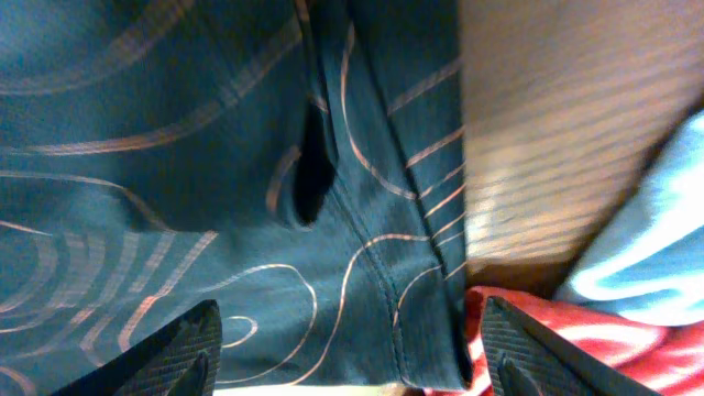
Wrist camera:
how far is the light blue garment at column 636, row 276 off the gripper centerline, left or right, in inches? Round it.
Roughly 3 in to the right.
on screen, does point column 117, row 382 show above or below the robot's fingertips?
In the photo, point column 117, row 382 is below the robot's fingertips.
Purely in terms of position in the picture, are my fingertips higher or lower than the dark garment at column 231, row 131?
In the picture, the fingertips appear lower than the dark garment at column 231, row 131.
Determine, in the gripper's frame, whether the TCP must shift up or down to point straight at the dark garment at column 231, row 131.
Move up.
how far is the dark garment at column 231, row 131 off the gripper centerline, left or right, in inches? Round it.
Roughly 1 in to the left.
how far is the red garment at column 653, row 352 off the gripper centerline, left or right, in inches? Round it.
Roughly 4 in to the right.
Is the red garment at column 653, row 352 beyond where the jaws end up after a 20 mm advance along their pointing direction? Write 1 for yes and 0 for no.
0
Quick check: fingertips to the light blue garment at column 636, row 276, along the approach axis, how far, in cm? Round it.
About 1 cm.
